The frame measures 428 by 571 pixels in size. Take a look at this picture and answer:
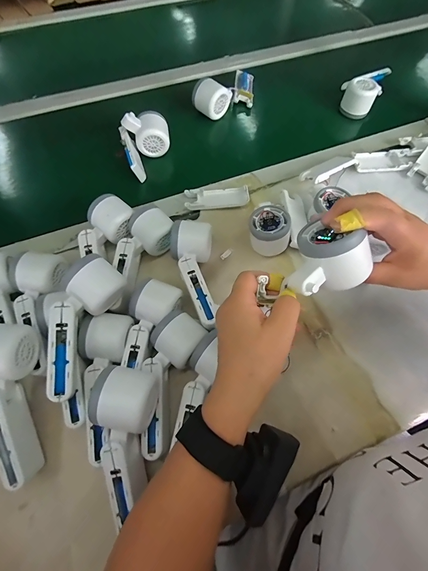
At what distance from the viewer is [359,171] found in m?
0.513

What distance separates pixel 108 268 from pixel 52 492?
25.6cm

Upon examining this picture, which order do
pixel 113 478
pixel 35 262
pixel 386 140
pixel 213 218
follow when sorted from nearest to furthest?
pixel 113 478, pixel 35 262, pixel 213 218, pixel 386 140

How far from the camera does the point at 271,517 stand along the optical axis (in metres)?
0.348

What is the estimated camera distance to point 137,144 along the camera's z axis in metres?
0.515

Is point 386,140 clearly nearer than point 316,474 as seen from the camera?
No

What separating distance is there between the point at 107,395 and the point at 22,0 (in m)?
0.975

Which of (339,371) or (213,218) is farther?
(213,218)

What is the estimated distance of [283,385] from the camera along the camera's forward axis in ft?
1.255

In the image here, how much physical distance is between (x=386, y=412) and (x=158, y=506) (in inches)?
11.58

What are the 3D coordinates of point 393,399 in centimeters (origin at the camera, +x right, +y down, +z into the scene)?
(22.3, 14.2, 36.8)

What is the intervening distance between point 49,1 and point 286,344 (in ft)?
3.326

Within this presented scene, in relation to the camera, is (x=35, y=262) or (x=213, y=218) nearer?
(x=35, y=262)

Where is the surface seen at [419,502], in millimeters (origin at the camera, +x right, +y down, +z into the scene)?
(137, 144, 196)

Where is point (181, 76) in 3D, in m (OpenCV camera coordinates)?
(-0.072, -0.456, 0.642)

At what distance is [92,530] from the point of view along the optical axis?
31.6 cm

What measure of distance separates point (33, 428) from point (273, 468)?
0.878 feet

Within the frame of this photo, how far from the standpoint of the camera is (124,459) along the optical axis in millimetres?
281

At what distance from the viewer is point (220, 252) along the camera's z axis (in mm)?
457

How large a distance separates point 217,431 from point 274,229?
281 mm

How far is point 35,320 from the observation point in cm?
36.1

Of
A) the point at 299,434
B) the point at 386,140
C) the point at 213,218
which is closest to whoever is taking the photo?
the point at 299,434

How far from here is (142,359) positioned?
1.147ft
